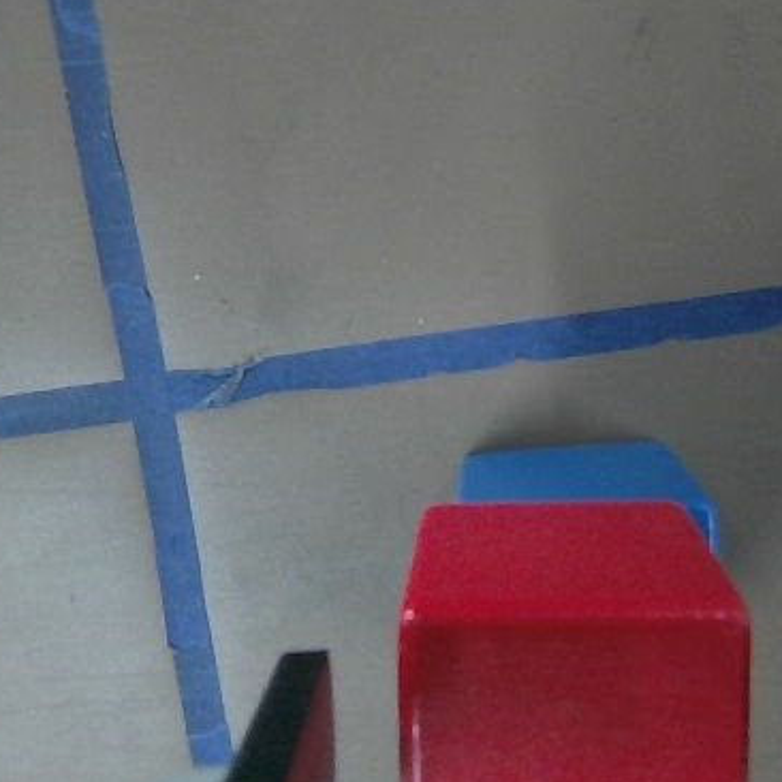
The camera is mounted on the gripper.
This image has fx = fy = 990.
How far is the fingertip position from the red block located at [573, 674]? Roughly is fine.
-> 2cm
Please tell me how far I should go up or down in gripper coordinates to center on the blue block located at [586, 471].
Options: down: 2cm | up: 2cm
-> up: 2cm
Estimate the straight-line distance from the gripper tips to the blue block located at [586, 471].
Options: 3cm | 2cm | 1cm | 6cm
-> 6cm
